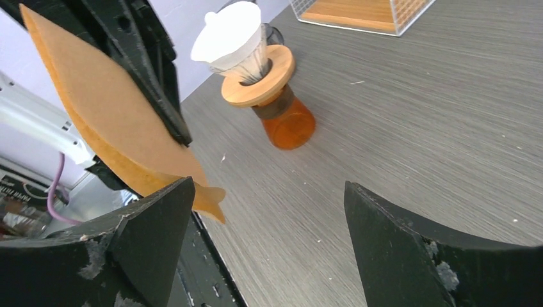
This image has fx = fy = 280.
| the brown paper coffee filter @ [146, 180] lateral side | Left. |
